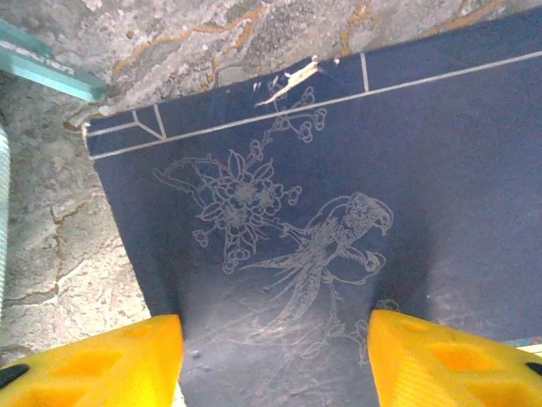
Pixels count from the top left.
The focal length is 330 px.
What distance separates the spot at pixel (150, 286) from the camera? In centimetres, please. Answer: Somewhere near 9.3 cm.
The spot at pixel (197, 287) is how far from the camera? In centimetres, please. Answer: Looks like 9.3 cm.
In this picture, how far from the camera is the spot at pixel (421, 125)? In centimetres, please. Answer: 8.1 cm or so.
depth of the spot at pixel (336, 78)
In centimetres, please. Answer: About 7.9 cm from the camera.
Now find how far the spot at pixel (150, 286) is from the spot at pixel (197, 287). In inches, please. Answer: Roughly 0.5 in.
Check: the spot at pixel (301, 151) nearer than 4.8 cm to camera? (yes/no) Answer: no
